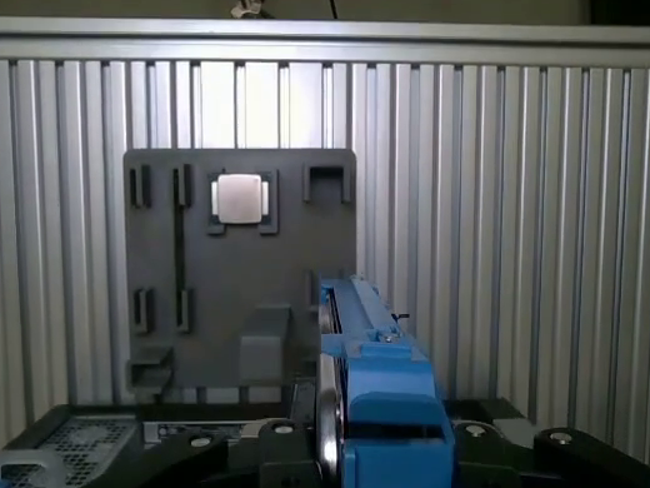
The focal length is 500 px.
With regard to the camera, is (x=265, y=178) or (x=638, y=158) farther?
(x=638, y=158)

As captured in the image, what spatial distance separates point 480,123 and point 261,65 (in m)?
0.206

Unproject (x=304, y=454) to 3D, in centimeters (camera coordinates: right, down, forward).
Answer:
(-0.4, 4.4, 10.2)

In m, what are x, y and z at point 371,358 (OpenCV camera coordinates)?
(0.011, 0.027, 0.115)

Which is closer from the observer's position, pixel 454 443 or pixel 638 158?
pixel 454 443

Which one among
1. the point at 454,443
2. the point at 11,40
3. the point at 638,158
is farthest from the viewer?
the point at 638,158

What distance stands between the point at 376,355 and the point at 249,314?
0.344 meters

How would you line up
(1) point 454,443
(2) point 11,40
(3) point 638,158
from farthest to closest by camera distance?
(3) point 638,158 > (2) point 11,40 > (1) point 454,443

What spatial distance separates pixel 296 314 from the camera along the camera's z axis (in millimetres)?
452

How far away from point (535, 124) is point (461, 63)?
3.48 inches

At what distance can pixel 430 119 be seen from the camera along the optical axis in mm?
451

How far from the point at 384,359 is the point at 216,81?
1.255ft

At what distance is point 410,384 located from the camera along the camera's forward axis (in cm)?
10.9

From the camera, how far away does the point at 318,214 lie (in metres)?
0.444

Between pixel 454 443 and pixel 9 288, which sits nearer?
pixel 454 443

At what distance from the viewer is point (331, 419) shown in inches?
4.52

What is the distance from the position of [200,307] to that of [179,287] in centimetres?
2.7

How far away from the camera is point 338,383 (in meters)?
0.122

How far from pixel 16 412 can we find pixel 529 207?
1.687ft

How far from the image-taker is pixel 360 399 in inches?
4.11

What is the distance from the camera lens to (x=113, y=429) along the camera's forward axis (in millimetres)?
423

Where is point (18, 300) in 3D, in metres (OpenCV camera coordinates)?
(-0.280, 0.052, 0.445)

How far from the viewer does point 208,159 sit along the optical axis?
43.5 centimetres
